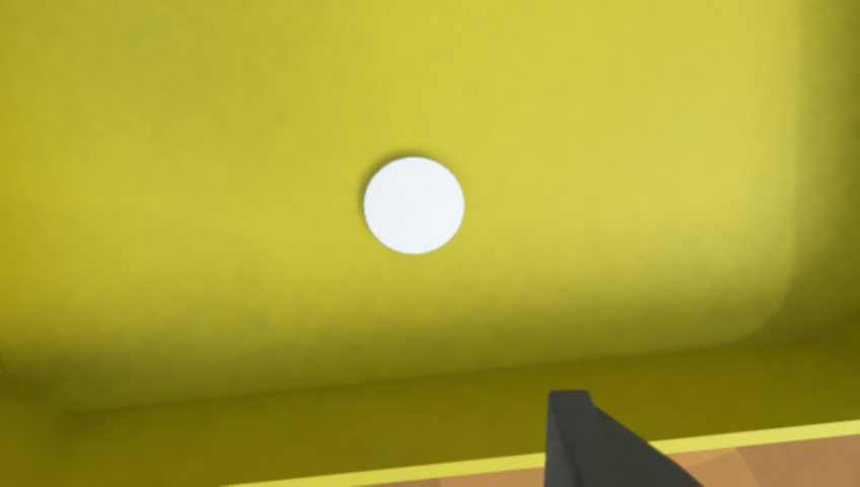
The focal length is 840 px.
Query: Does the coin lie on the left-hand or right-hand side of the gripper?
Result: right
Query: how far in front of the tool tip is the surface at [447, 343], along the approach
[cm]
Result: 6.6 centimetres
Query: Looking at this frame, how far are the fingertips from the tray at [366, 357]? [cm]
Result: 7.0 centimetres
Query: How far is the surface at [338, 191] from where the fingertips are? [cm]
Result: 6.9 centimetres
